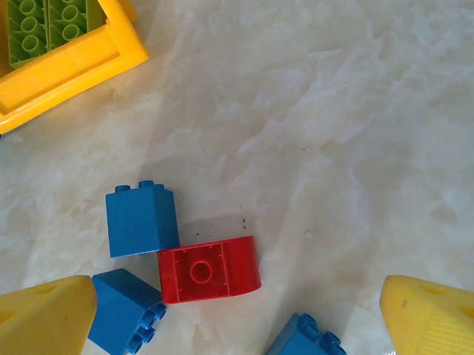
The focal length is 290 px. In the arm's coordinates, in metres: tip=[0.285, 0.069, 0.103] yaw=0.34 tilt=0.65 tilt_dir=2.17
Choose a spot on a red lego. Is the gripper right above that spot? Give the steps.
Red lego: at (216, 269)
Going straight down, the gripper lands at: (266, 261)
Error right in the picture ≈ -0.028 m
Error up in the picture ≈ -0.003 m
Picture right, in the arm's axes = (cos(yaw), sin(yaw)) = (cos(0.34), sin(0.34)) = (0.943, 0.333)
Picture up, in the arm's axes = (-sin(yaw), cos(yaw)) = (-0.333, 0.943)
Move = error right · picture right + error up · picture up = -0.028 · (0.943, 0.333) + (-0.003) · (-0.333, 0.943) = (-0.025, -0.012) m
Target = tip + move = (0.285, 0.069) + (-0.025, -0.012) = (0.260, 0.057) m
Length of the move = √((-0.025)² + (-0.012)²) = 0.028 m
Lined up (within 0.02 m)? 0.028 ≥ 0.02, so no
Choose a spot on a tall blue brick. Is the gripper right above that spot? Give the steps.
Tall blue brick: at (300, 338)
Going straight down, the gripper lands at: (266, 261)
Error right in the picture ≈ 0.019 m
Error up in the picture ≈ -0.035 m
Picture right, in the arm's axes = (cos(yaw), sin(yaw)) = (cos(0.34), sin(0.34)) = (0.943, 0.333)
Picture up, in the arm's axes = (-sin(yaw), cos(yaw)) = (-0.333, 0.943)
Move = error right · picture right + error up · picture up = 0.019 · (0.943, 0.333) + (-0.035) · (-0.333, 0.943) = (0.030, -0.027) m
Target = tip + move = (0.285, 0.069) + (0.030, -0.027) = (0.315, 0.042) m
Length of the move = √(0.030² + (-0.027)²) = 0.040 m
Lined up (within 0.02 m)? 0.040 ≥ 0.02, so no
